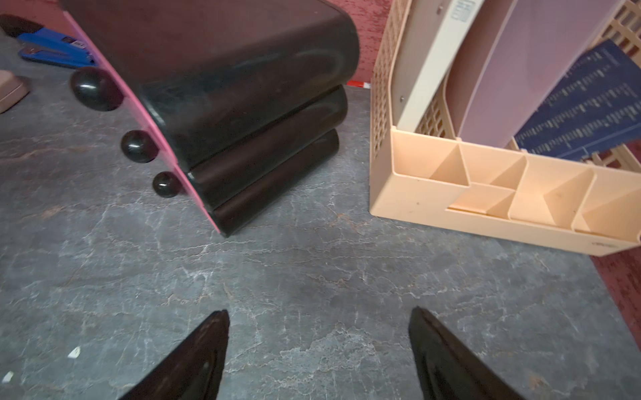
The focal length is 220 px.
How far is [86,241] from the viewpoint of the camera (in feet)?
0.859

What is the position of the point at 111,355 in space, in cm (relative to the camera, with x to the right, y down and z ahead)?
(-19.3, 14.1, 21.1)

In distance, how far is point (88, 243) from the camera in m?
0.262

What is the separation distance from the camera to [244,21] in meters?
0.182

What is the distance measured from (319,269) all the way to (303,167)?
121mm

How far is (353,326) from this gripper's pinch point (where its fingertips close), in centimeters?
17.3

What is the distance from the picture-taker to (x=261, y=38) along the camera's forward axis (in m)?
0.172

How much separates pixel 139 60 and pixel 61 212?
10.34 inches

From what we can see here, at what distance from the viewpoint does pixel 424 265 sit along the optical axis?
0.286 m

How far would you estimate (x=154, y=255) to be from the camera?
261 millimetres

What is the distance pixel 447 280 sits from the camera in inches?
10.95

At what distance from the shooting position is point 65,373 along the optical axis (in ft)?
0.663

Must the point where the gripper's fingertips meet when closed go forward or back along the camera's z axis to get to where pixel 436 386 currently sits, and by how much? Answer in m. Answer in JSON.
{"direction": "back", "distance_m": 0.017}

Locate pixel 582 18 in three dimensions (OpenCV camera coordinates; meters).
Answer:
(0.217, -0.134, 0.182)

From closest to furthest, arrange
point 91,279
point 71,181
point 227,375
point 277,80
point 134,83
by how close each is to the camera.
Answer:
point 134,83 < point 277,80 < point 227,375 < point 91,279 < point 71,181

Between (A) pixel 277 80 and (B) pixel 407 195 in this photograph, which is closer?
(A) pixel 277 80

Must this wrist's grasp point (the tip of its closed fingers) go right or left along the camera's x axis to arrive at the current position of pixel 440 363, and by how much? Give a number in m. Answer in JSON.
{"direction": "right", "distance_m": 0.040}

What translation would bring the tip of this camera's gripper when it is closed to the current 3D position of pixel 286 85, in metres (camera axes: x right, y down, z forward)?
(-0.024, -0.132, 0.084)

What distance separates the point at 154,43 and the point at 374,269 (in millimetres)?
286

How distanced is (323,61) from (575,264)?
1.348 feet

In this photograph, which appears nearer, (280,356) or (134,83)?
(134,83)

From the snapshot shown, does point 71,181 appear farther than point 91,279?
Yes

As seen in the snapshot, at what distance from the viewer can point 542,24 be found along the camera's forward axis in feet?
0.735

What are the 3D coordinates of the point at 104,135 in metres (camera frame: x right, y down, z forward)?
(-0.327, -0.086, 0.346)

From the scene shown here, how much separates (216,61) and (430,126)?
0.315m

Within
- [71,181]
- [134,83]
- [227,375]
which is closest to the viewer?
[134,83]

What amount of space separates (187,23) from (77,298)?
27.4cm
